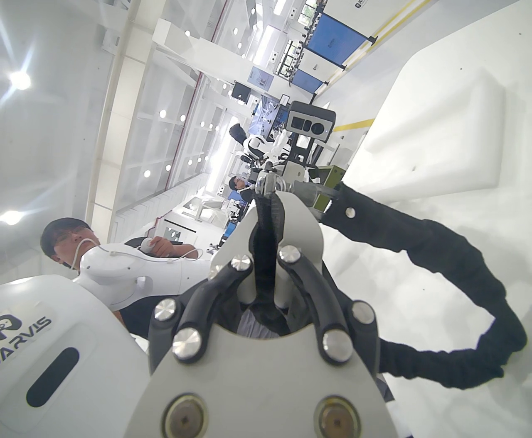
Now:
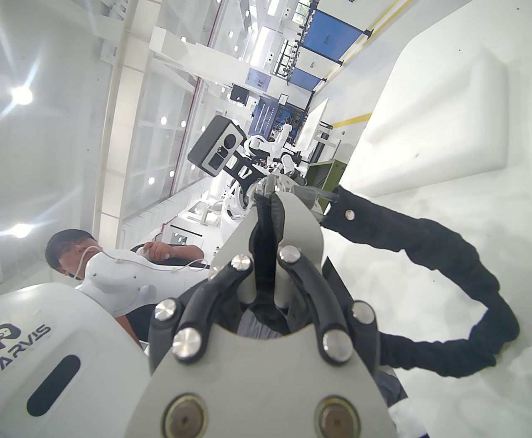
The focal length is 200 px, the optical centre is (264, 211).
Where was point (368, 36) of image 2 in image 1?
[372, 43]
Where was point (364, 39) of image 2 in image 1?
[368, 45]
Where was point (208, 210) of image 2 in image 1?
[203, 206]
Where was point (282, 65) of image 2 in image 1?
[284, 66]
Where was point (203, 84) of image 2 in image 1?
[205, 80]
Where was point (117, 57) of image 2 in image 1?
[119, 46]
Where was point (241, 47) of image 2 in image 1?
[245, 45]
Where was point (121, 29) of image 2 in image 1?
[125, 18]
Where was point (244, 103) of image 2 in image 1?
[245, 101]
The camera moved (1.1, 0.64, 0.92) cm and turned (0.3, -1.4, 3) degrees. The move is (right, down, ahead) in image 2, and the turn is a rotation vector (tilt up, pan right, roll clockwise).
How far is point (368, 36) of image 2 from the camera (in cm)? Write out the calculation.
Match in image 1: (372, 43)
Lens distortion: too large to triangulate
Estimated depth: about 324.7 cm
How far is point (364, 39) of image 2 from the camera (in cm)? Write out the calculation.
Match in image 1: (368, 45)
Lens distortion: too large to triangulate
Estimated depth: about 335.6 cm
